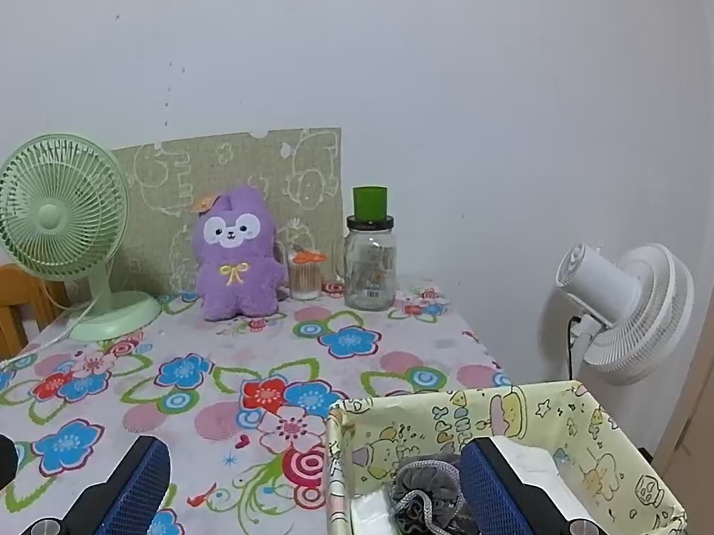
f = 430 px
What's the purple plush toy at (241, 275)'s width? A rough figure will do. Reply in plain English.
From the image, the width of the purple plush toy at (241, 275) is estimated at 5 in.
Say the depth of the purple plush toy at (241, 275). A rough figure will do. Reply in plain English.
The z-distance from the camera to the purple plush toy at (241, 275) is 25 in.
checking depth order, the white fan at (636, 303) or the yellow cartoon-print box at (372, 433) nearer the camera? Reply in plain English.
Out of the white fan at (636, 303) and the yellow cartoon-print box at (372, 433), closest to the camera is the yellow cartoon-print box.
